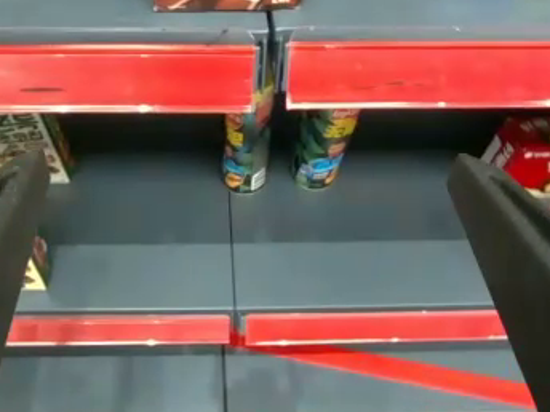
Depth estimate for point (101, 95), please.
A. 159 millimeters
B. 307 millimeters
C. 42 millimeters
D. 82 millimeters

B. 307 millimeters

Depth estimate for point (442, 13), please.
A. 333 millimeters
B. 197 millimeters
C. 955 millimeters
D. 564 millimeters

A. 333 millimeters

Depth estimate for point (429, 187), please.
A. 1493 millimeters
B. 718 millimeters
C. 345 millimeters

B. 718 millimeters

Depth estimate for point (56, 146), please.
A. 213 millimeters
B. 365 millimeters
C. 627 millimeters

C. 627 millimeters

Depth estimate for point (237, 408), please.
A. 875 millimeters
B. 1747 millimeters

A. 875 millimeters

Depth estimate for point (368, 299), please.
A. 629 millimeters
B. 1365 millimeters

A. 629 millimeters

